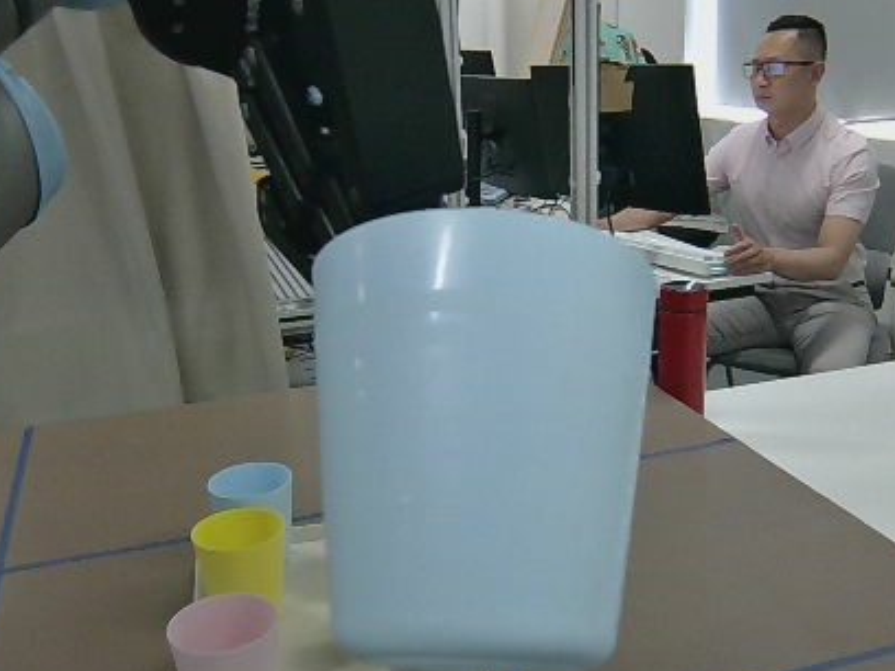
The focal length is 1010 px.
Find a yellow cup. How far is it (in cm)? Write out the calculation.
Position in the image: (238, 542)
Edge pixels: (195, 556), (283, 559)
Apparent span = sqrt((283 - 195)^2 + (559 - 556)^2) = 88 px
True span ≈ 7.0 cm
Distance = focal length * true span / apparent span = 1010 * 7.0 / 88 = 80.3 cm
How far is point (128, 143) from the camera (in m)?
1.726
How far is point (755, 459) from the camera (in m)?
1.121
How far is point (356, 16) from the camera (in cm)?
27.3
